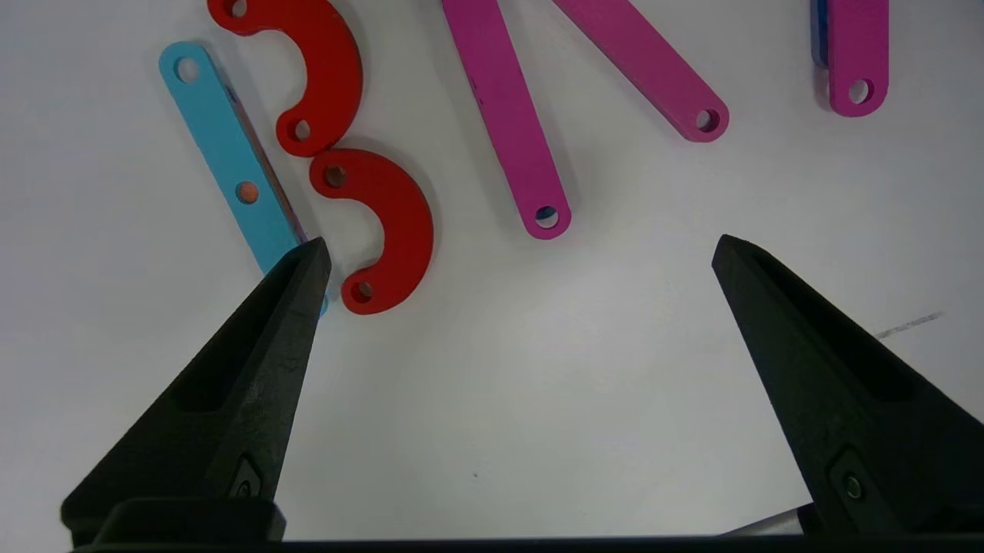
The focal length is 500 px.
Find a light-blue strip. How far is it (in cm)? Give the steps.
Pixel: (231, 162)
Edge pixels: (206, 165), (257, 138)
Size in the image = sqrt((257 - 206)**2 + (165 - 138)**2) = 58 px
Real size ~ 2.3 cm
Distance = focal length * real size / size in the image = 500 * 2.3 / 58 = 19.8 cm
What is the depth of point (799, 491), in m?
0.243
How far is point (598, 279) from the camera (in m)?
0.220
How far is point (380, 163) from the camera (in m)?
0.202
